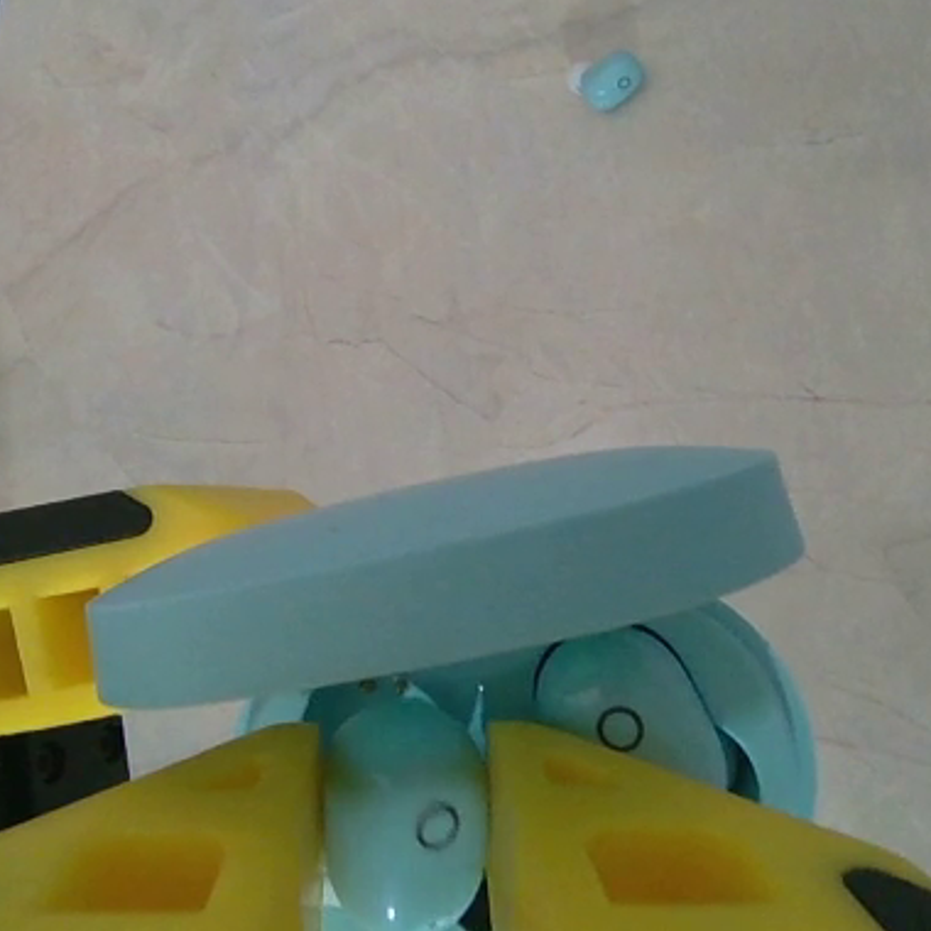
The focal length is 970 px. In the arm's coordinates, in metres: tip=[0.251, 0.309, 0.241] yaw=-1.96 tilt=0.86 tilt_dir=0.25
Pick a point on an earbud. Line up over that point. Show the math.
Earbud: at (403, 829)
Where the gripper would land: (400, 773)
Error right in the picture ≈ 0.004 m
Error up in the picture ≈ -0.004 m
Picture right, in the arm's axes = (cos(yaw), sin(yaw)) = (cos(-1.96), sin(-1.96)) = (-0.379, -0.925)
Picture up, in the arm's axes = (-sin(yaw), cos(yaw)) = (0.925, -0.379)
Move = error right × picture right + error up × picture up = 0.004 × (-0.379, -0.925) + (-0.004) × (0.925, -0.379) = (-0.005, -0.002) m
Target = tip + move = (0.251, 0.309) + (-0.005, -0.002) = (0.246, 0.307) m
Length of the move = √((-0.005)² + (-0.002)²) = 0.005 m
Already lined up (within 0.02 m)? 0.005 < 0.02, so yes
